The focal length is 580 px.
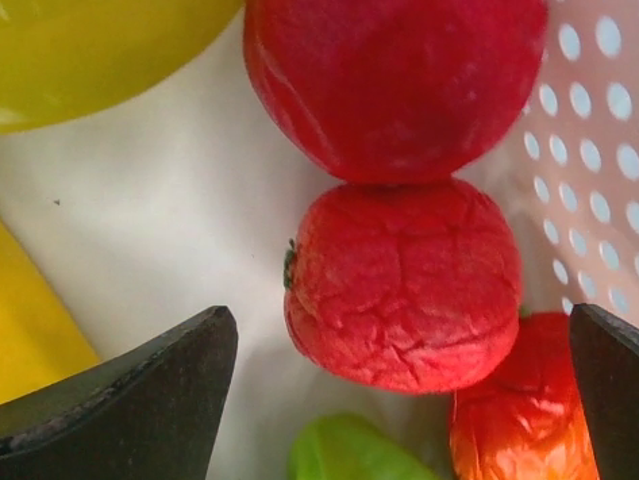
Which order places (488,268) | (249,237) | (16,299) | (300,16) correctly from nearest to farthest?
(300,16), (488,268), (16,299), (249,237)

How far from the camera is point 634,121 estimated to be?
0.125 meters

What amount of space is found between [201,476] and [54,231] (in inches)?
3.70

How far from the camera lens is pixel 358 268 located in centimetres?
14.4

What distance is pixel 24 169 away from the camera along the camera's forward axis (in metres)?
0.182

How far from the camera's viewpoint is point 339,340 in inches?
5.76

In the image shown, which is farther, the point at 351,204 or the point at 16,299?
the point at 16,299

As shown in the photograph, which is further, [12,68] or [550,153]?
[550,153]

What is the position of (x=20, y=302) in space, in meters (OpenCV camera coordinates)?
(-0.081, 0.017, 0.173)

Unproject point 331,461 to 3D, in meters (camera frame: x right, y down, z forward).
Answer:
(0.004, 0.071, 0.185)

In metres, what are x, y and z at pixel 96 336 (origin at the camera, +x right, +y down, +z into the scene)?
(-0.069, 0.030, 0.196)

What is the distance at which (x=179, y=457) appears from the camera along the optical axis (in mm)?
118

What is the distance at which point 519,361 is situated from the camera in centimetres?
17.1

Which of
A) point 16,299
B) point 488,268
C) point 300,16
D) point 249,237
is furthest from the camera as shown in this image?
point 249,237

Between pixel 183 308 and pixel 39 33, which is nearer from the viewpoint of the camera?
pixel 39 33

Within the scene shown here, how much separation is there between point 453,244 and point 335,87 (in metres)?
0.049

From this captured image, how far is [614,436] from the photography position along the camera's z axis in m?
0.110

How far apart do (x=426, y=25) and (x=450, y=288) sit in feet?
0.206

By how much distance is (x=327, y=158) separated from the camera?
140 millimetres

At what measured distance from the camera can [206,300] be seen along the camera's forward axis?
198 mm

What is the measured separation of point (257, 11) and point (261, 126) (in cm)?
5.5

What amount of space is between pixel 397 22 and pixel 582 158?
68 millimetres

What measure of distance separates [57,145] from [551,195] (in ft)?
0.487
